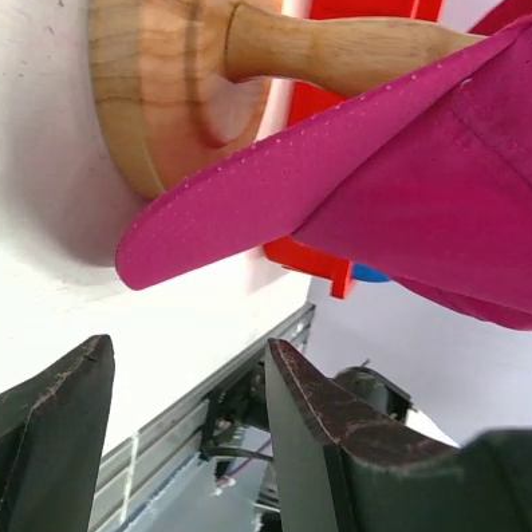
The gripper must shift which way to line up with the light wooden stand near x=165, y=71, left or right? Left.
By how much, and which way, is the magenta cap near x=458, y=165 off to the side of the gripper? 7.8 cm to the right.
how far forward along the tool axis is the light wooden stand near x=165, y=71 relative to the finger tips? Approx. 10.6 cm.
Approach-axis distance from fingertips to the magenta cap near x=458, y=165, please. Approx. 4.3 cm.
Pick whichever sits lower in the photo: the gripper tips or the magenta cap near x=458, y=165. The gripper tips.
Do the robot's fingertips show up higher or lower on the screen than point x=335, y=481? Higher.
